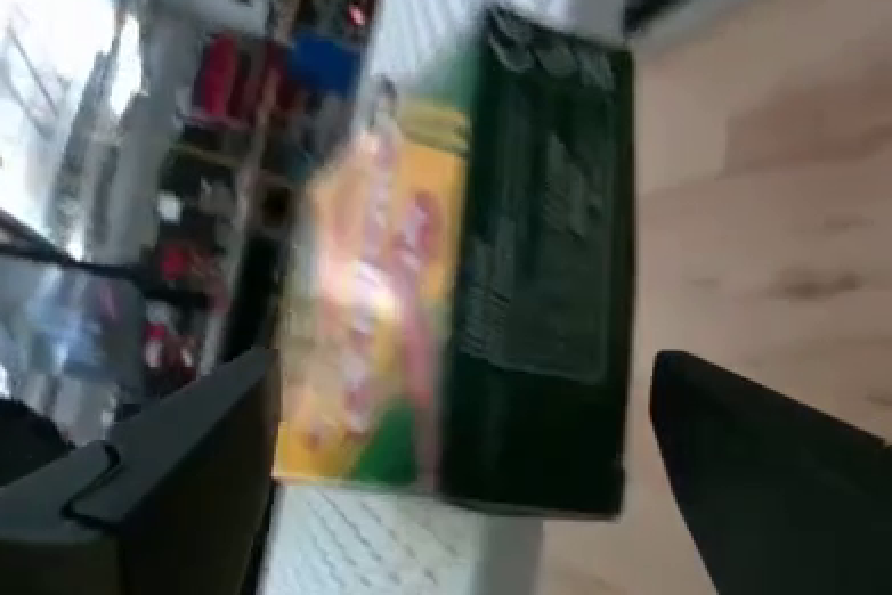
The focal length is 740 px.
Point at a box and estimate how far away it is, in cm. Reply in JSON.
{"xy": [455, 320], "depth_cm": 9.3}
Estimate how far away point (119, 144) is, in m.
4.140
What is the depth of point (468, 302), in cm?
9.4
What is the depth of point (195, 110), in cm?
424.2
